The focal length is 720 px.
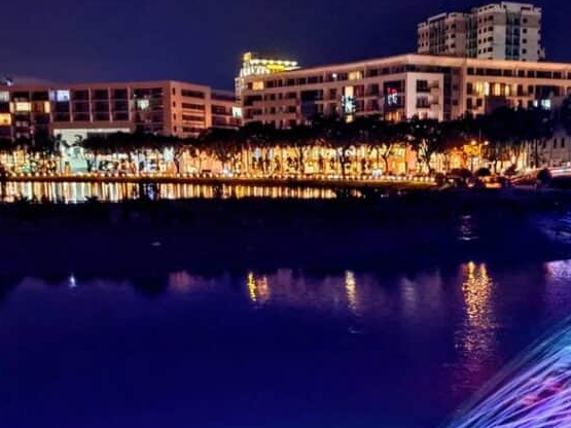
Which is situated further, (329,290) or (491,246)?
(491,246)

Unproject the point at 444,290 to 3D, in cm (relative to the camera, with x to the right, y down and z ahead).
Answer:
(533, 256, 2368)

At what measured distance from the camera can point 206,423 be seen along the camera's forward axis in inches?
507

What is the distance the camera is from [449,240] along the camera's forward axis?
116ft

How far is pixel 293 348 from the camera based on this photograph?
17670 millimetres

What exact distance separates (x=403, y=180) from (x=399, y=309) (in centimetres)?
5743

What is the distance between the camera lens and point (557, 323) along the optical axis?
61.0 ft

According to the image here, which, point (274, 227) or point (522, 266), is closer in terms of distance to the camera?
point (522, 266)

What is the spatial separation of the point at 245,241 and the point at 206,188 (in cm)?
4533

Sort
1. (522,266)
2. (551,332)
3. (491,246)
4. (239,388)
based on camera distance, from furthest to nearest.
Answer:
(491,246) → (522,266) → (551,332) → (239,388)

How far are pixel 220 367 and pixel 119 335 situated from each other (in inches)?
181

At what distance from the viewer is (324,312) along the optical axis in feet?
70.1

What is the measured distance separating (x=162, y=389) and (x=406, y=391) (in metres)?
5.06

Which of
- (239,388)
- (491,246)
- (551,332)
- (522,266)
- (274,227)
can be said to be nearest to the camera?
(239,388)

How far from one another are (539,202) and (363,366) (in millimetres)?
35685

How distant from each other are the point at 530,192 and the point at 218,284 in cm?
3372

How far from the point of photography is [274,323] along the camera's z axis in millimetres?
20254

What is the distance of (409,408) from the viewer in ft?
42.2

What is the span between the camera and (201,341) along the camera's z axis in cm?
1887

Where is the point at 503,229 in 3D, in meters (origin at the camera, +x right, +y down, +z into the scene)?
(11.90, 0.86, 38.63)

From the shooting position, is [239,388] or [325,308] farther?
[325,308]

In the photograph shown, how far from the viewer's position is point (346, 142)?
8052 centimetres

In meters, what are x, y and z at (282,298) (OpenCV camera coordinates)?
(-0.09, 2.78, 23.55)
